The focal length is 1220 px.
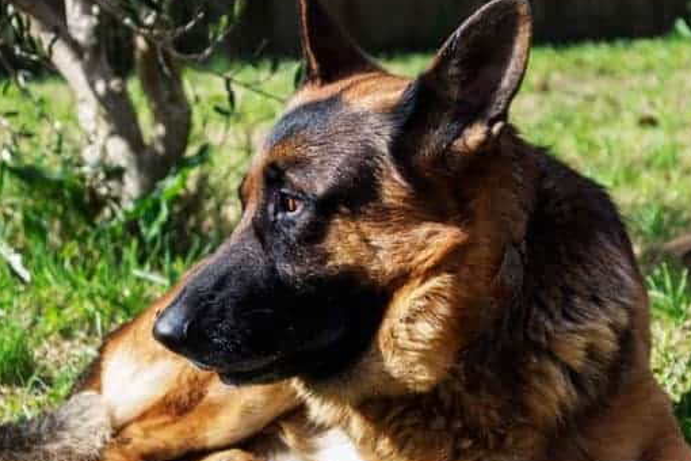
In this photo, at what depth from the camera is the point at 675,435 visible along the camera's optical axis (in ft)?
10.4

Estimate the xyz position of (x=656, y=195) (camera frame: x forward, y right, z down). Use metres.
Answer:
(6.24, 1.60, -0.18)

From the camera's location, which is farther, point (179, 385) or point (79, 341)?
point (79, 341)

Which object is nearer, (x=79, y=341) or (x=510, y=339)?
(x=510, y=339)

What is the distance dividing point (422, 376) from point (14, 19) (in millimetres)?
2822

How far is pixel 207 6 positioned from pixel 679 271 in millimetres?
2406

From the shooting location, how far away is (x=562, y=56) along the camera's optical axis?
11533 mm

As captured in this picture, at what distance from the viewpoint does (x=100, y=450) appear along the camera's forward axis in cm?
356

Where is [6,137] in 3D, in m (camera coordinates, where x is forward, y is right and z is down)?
(6.35, -1.77, -0.48)

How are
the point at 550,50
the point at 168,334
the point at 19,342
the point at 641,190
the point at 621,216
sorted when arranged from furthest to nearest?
the point at 550,50
the point at 641,190
the point at 19,342
the point at 621,216
the point at 168,334

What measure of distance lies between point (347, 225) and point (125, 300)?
213 centimetres

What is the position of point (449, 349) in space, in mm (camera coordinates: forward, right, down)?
(3000, 256, 292)

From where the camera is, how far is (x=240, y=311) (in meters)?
2.92

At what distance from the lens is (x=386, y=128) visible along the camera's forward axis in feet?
9.85

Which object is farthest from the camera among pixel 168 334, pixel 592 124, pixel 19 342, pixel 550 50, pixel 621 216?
pixel 550 50

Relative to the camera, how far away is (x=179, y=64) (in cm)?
551

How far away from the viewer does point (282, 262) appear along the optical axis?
297 centimetres

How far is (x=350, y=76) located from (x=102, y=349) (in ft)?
3.89

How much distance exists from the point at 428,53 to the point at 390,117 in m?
9.99

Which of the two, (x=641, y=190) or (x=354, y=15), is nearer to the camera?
(x=641, y=190)

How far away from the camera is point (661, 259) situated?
5267mm

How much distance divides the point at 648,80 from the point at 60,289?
6.25m

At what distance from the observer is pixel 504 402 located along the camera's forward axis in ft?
9.90
